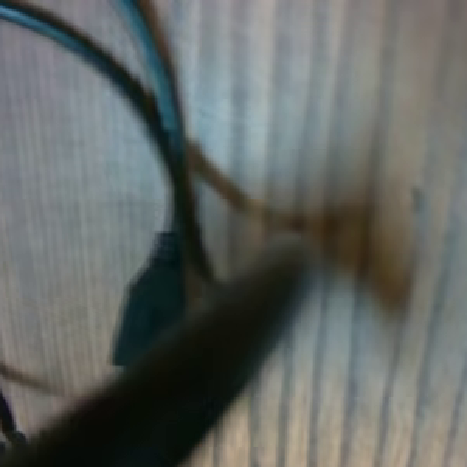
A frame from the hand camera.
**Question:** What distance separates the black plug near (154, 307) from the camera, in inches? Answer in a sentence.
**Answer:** The camera is 5.7 inches from the black plug near (154, 307).

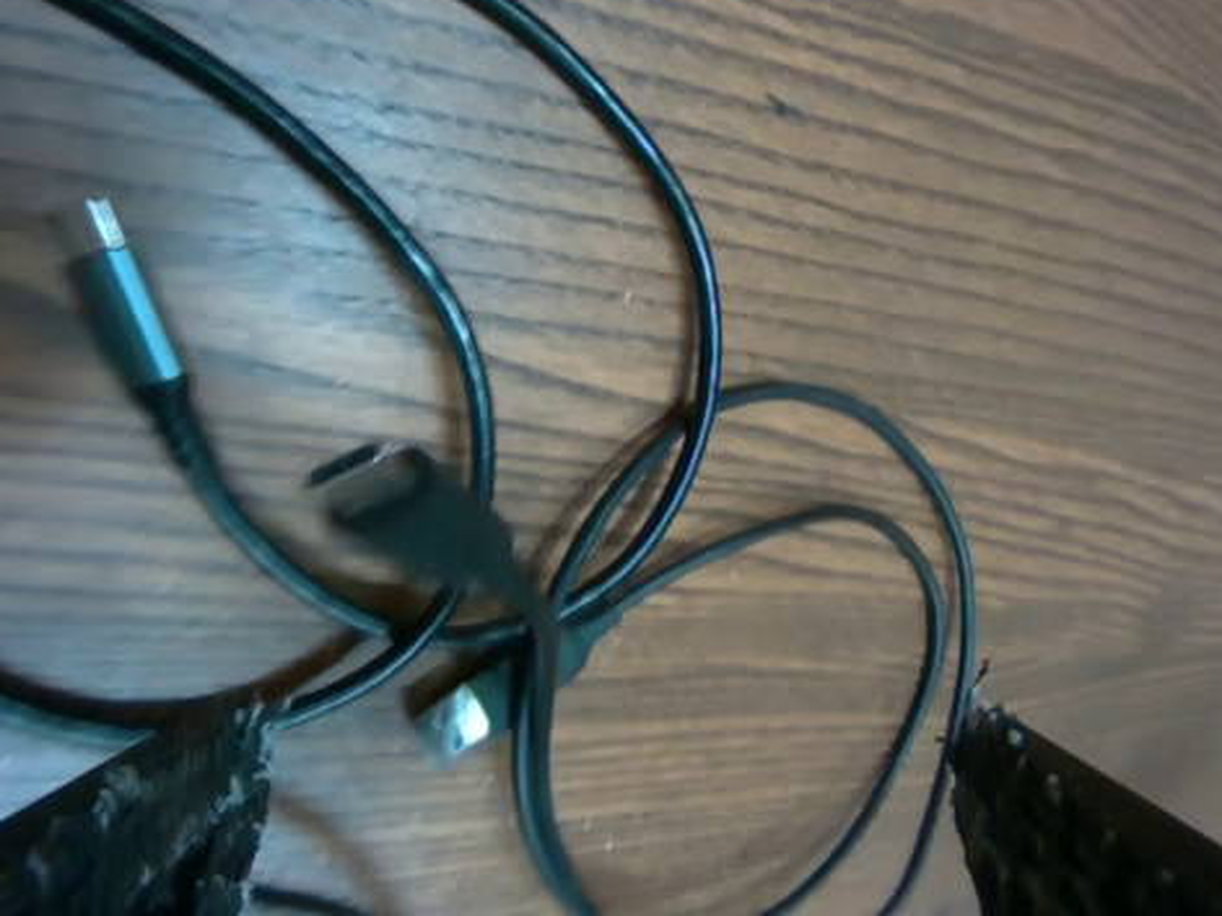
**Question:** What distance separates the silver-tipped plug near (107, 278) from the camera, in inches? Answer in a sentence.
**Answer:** The camera is 5.0 inches from the silver-tipped plug near (107, 278).

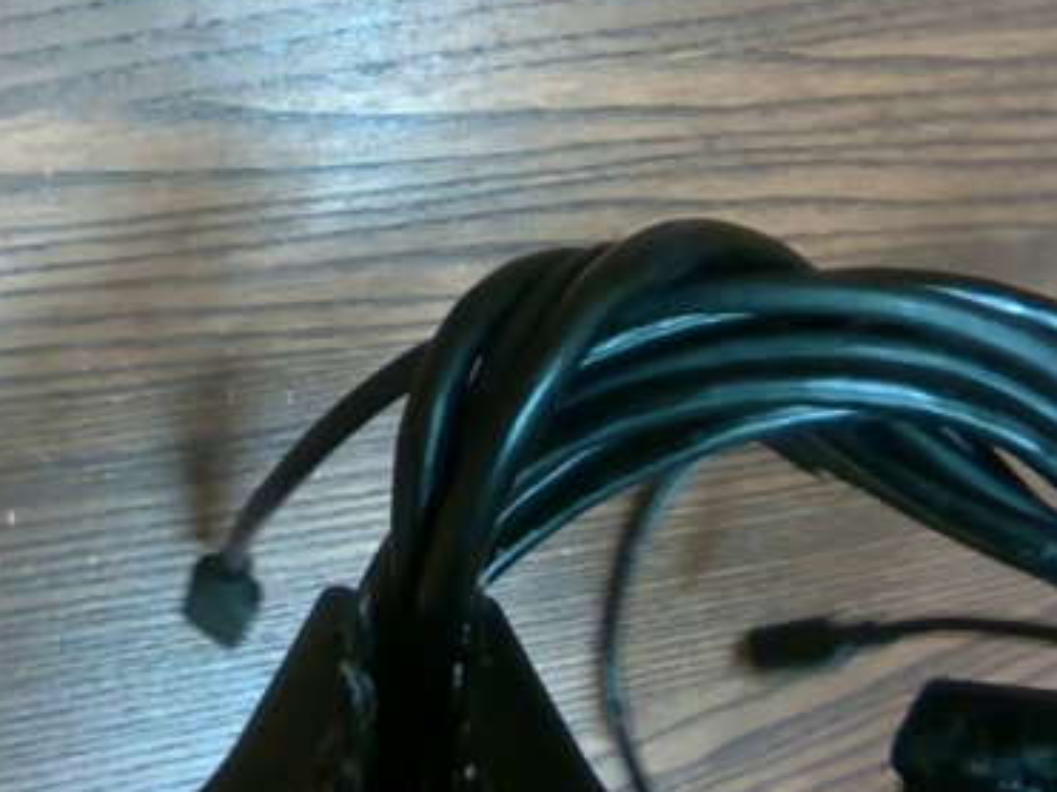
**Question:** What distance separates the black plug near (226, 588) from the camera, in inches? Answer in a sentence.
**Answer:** The camera is 8.4 inches from the black plug near (226, 588).

